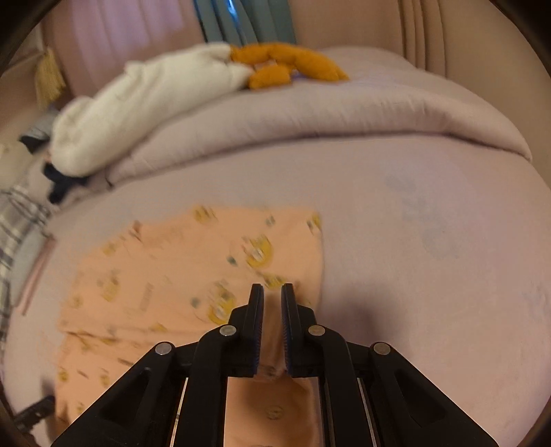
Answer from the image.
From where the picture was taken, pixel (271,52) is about 13.5in away.
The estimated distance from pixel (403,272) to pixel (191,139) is 13.0in.
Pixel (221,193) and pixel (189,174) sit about 3.9in from each other.
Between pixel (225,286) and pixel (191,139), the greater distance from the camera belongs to pixel (191,139).
